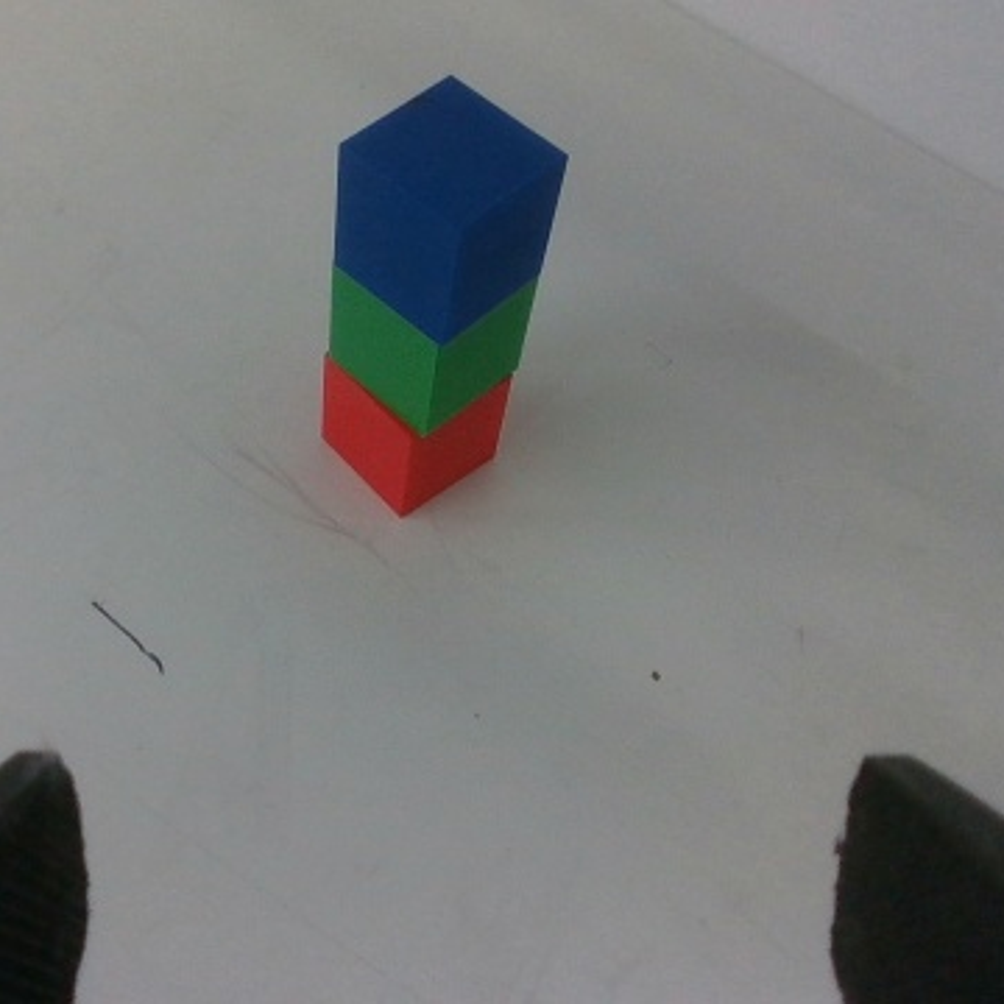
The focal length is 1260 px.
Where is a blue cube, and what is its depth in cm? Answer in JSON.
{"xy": [450, 177], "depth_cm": 36.9}
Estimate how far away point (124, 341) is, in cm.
52.3
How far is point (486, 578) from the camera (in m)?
0.472
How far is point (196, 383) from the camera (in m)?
0.513
